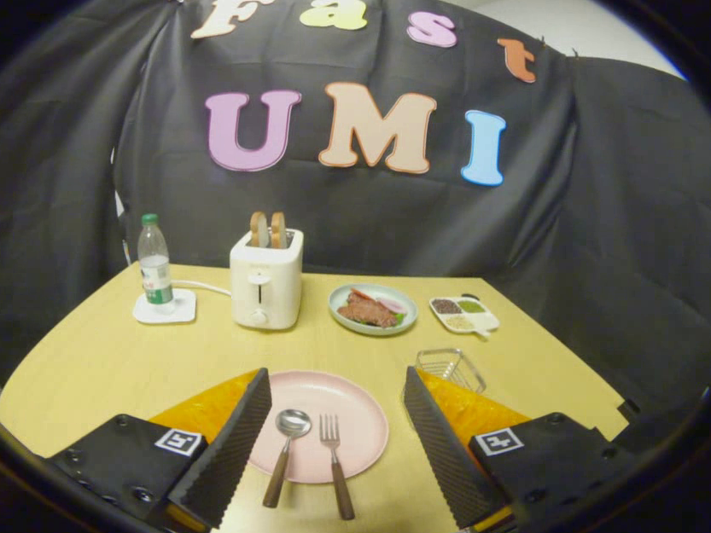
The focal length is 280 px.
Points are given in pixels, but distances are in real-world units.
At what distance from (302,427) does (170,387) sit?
0.21 meters

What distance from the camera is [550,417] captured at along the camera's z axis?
6.7 cm

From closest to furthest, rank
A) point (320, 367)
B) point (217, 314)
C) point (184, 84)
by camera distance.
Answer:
point (320, 367) < point (217, 314) < point (184, 84)

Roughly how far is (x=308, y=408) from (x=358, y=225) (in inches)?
25.16

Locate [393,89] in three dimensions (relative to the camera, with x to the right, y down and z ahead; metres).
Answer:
(0.120, -0.616, 0.684)

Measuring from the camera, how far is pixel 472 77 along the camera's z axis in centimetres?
67.5

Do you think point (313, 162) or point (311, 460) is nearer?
point (311, 460)

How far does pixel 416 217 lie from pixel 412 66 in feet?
1.93

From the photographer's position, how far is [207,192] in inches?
28.91

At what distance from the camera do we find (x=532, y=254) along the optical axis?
36.43 inches

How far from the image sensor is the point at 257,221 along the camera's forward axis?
1.647 feet

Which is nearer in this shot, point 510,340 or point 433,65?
point 510,340

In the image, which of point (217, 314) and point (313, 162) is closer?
point (217, 314)

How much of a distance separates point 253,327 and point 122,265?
2.422 feet

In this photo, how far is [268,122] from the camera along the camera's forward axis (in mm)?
680

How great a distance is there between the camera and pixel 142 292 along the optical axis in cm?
51.4

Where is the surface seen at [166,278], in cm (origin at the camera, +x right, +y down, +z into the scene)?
(-35.8, 2.7, 44.6)

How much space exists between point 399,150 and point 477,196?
0.32 m

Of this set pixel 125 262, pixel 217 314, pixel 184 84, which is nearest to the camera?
pixel 217 314

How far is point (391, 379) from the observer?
40.8 cm

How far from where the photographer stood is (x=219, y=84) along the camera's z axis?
1.967 feet

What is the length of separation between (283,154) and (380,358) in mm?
666

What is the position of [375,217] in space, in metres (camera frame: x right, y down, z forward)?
(0.061, -0.171, 0.845)
